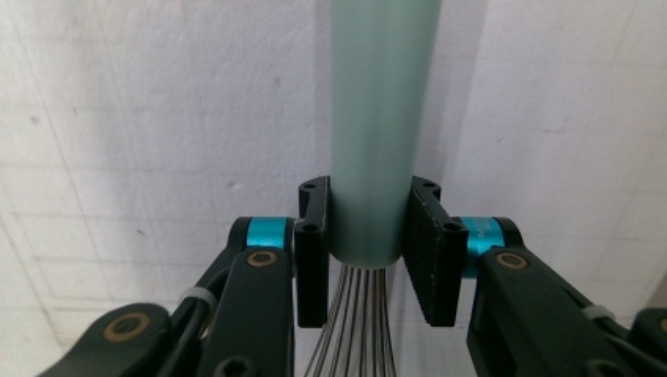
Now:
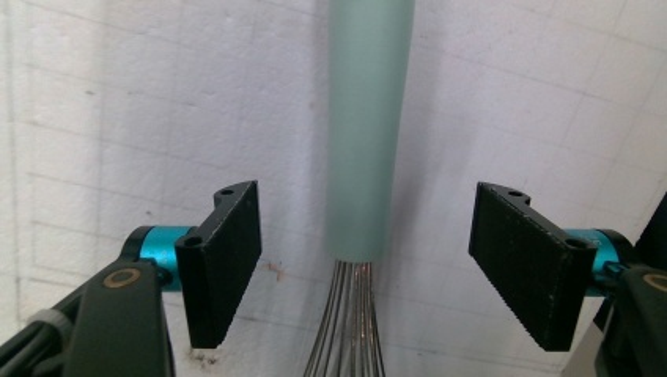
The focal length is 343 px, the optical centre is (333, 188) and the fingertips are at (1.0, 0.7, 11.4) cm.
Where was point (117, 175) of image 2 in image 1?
[95, 199]
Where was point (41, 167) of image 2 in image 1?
[21, 205]
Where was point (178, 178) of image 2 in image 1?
[157, 191]
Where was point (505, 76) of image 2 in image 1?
out of view
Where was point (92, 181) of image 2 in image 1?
[73, 209]
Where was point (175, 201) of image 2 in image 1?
[162, 216]
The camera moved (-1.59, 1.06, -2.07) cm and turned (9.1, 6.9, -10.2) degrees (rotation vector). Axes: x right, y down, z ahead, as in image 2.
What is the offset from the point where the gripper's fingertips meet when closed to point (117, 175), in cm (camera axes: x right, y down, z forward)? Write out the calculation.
In image 1: (95, 199)
Lens distortion: small
Corrected for the turn = (95, 199) rotated by (-9.1, -6.9, 10.2) degrees = (23, 207)
Disparity in x = 23 - 117 = -94 px
Pixels from centre = 23 - 333 = -310 px
Depth = (focal length * move right - pixels from centre * move ahead) / disparity = (343 * (-1.59) - (-310) * (-2.07)) / (-94) = (-545.37 - 641.7) / (-94) = -1187.07 / (-94) = 12.6 cm
Right of the camera = (x - centre x) * depth / focal length = (117 - 333) * 12.6 / 343 = -7.9 cm
Down from the camera = (y - centre y) * depth / focal length = (175 - 188) * 12.6 / 343 = -0.5 cm
Offset = (right, down, depth) - fingertips = (-7.9, -0.5, 12.6) - (1.0, 0.7, 11.4) = (-8.9, -1.2, 1.2) cm
If I closed now, would that point be between the fingertips? no
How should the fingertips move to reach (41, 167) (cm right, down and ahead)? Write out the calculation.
In image 1: (21, 205)
Lens distortion: small
Corrected for the turn = (21, 205) rotated by (-9.1, -6.9, 10.2) degrees = (-70, 198)
Disparity in x = -70 - 41 = -111 px
Pixels from centre = -70 - 333 = -403 px
Depth = (focal length * move right - pixels from centre * move ahead) / disparity = (343 * (-1.59) - (-403) * (-2.07)) / (-111) = (-545.37 - 834.21) / (-111) = -1379.58 / (-111) = 12.4 cm
Right of the camera = (x - centre x) * depth / focal length = (41 - 333) * 12.4 / 343 = -10.6 cm
Down from the camera = (y - centre y) * depth / focal length = (167 - 188) * 12.4 / 343 = -0.8 cm
Offset = (right, down, depth) - fingertips = (-10.6, -0.8, 12.4) - (1.0, 0.7, 11.4) = (-11.6, -1.5, 1.0) cm
If I closed now, would that point be between the fingertips? no
